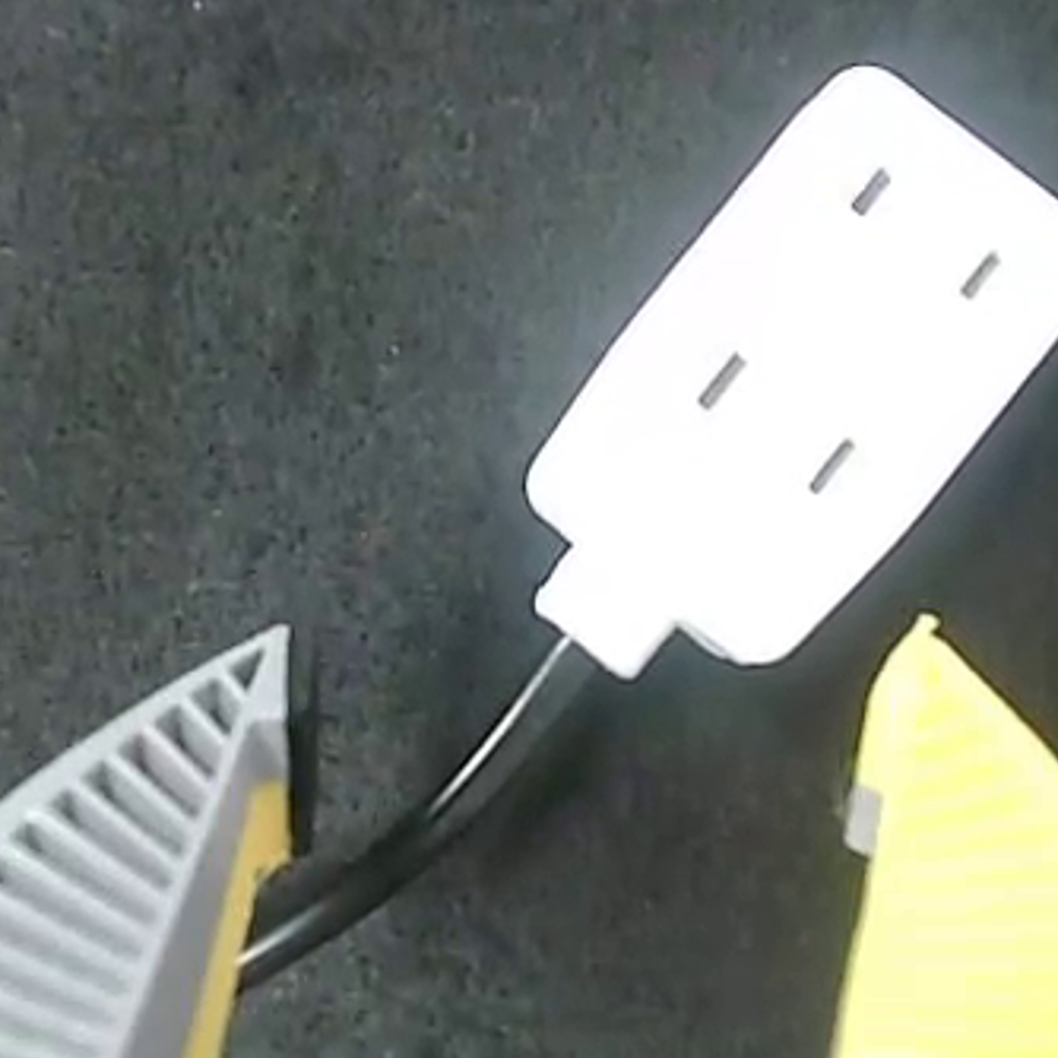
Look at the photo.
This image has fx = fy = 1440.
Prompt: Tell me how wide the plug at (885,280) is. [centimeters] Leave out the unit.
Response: 3

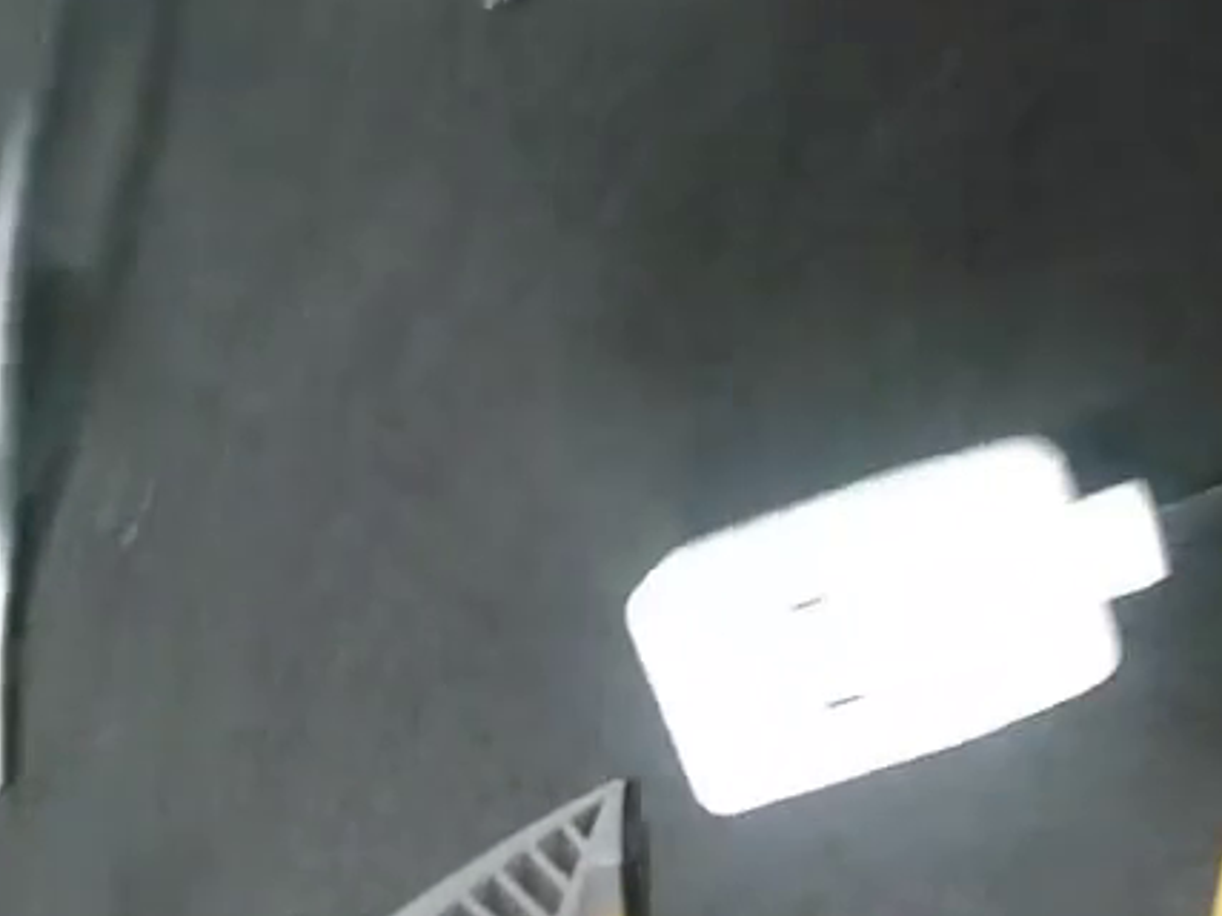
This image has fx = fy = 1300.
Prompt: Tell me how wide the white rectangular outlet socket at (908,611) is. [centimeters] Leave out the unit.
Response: 3

